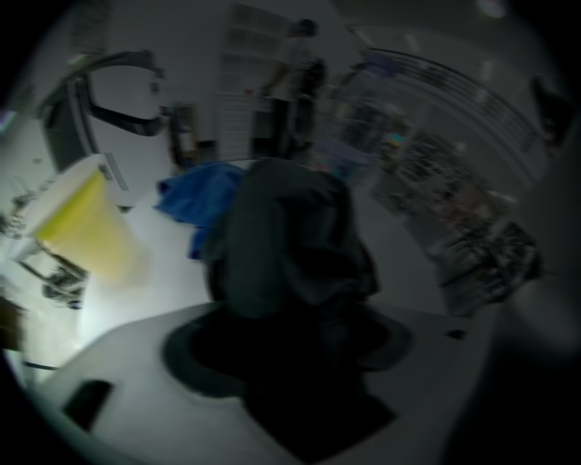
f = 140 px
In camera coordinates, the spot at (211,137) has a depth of 1.58 m.
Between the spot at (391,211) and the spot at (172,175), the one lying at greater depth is the spot at (391,211).
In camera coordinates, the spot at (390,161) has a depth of 3.29 m.
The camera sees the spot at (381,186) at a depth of 2.23 m.
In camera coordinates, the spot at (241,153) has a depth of 1.51 m.
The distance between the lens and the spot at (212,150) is 1.59 m.
